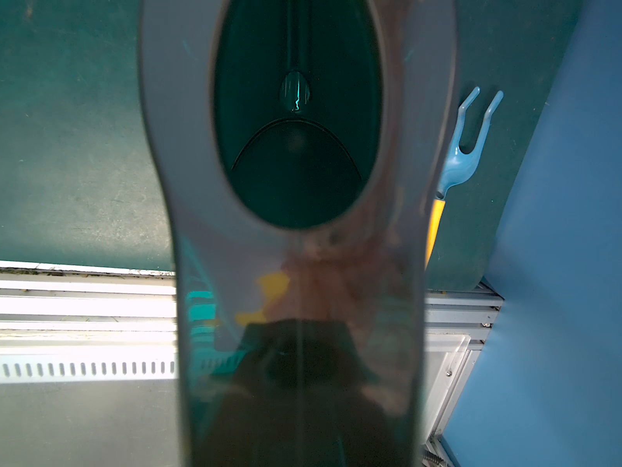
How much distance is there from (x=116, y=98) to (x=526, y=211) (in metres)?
0.534

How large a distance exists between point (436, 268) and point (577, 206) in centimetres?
18.1

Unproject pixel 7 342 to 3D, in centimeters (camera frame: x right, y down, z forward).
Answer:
(-34.2, 11.4, 26.9)

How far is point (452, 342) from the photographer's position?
47.1 cm

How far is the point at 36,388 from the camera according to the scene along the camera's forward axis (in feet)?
0.972

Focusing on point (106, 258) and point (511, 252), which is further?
point (511, 252)

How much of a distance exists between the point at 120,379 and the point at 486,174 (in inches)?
20.93

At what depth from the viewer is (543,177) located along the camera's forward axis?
0.383 metres

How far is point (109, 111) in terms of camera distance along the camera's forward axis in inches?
8.85

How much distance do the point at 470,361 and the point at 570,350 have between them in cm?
14.5

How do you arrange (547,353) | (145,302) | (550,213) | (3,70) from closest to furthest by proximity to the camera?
(3,70), (145,302), (550,213), (547,353)

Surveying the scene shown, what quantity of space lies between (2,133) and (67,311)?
18.0 cm

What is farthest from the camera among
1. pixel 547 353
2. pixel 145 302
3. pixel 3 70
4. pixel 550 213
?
pixel 547 353

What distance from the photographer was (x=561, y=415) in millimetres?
410

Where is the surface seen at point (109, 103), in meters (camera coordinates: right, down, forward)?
(-0.188, -0.113, 0.223)

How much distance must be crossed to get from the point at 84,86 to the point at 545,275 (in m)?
0.597

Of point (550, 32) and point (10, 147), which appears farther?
point (550, 32)

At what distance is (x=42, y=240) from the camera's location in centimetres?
24.4

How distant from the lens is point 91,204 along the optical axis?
0.246 m

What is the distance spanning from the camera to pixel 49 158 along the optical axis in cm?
22.3

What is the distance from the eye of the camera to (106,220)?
255mm

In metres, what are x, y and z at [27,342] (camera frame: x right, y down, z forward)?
(-0.324, 0.116, 0.275)

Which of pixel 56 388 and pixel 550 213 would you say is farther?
pixel 550 213
